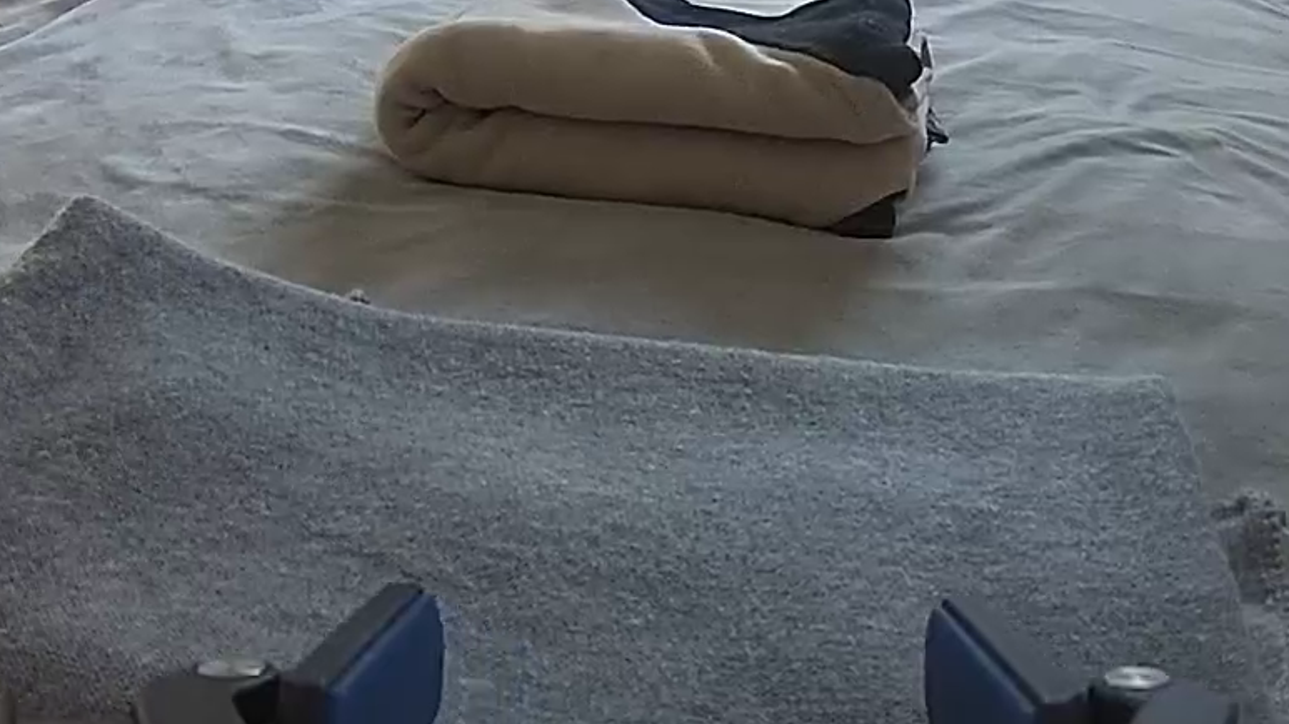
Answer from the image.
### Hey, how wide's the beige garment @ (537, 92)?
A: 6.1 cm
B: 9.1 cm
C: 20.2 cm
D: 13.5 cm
A

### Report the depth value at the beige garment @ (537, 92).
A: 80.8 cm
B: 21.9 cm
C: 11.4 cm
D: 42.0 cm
D

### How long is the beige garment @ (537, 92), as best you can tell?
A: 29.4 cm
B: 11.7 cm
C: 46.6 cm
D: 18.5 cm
D

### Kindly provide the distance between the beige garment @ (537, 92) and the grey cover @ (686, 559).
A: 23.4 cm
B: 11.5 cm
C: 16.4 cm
A

